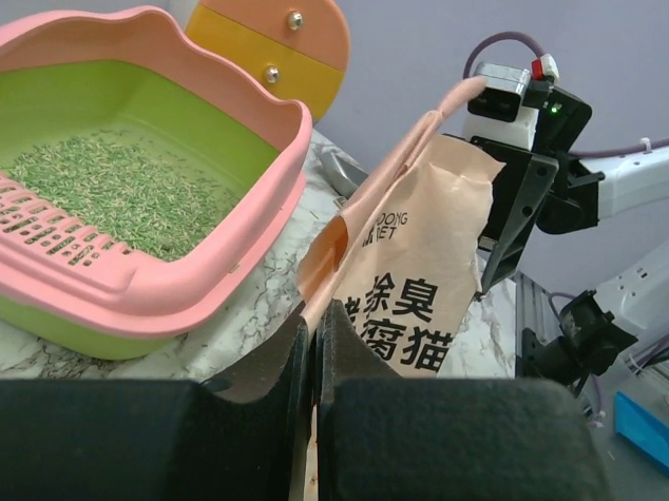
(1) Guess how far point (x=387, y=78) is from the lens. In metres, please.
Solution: 0.827
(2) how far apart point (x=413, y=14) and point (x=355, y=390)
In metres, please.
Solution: 0.874
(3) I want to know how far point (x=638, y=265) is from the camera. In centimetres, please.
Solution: 53.2
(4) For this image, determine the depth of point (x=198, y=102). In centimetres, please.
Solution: 52.5
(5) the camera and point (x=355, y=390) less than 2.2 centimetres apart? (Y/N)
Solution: N
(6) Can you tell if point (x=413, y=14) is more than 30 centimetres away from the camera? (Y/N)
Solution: Y
